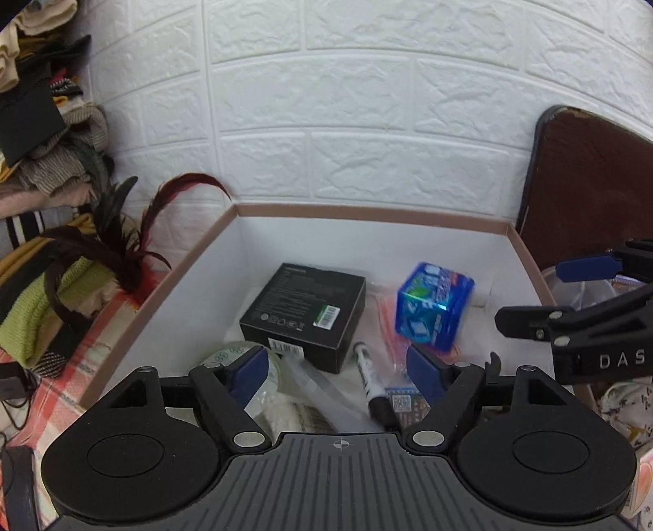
How far does pixel x=362, y=377 lie from the point of view of this shot?
27.0 centimetres
How far does pixel x=383, y=227 lie from the point of view of this shot?
31.0 centimetres
How far does pixel x=276, y=226 lie from the point of view of this shot?
32.7 centimetres
How far does pixel x=267, y=270 lie from the point of view of this shot?
35.6 centimetres
